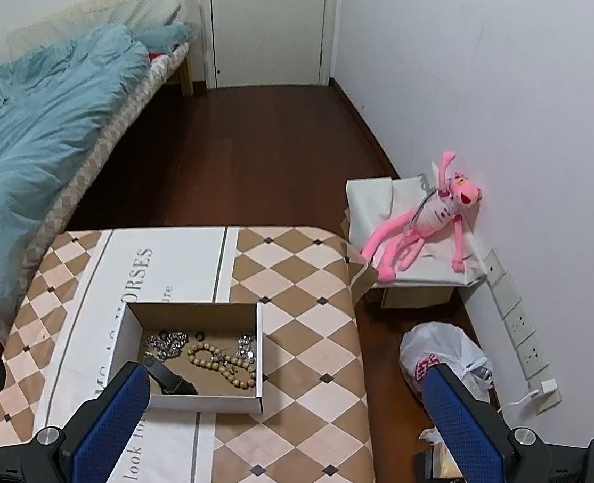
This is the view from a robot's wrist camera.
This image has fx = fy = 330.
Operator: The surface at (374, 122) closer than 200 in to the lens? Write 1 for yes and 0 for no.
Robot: 1
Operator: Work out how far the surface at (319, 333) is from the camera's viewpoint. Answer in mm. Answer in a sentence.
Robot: Along the camera's viewing axis, the surface at (319, 333) is 439 mm out.
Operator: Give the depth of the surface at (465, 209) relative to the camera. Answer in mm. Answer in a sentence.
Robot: Seen from the camera, the surface at (465, 209) lies at a depth of 817 mm.
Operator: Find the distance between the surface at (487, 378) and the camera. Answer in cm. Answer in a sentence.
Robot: The z-distance from the camera to the surface at (487, 378) is 66.9 cm.
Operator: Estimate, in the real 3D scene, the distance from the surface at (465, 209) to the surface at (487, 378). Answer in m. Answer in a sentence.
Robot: The direct distance between the surface at (465, 209) and the surface at (487, 378) works out to 0.449 m.
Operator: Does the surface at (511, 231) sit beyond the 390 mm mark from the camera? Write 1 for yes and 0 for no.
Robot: 1
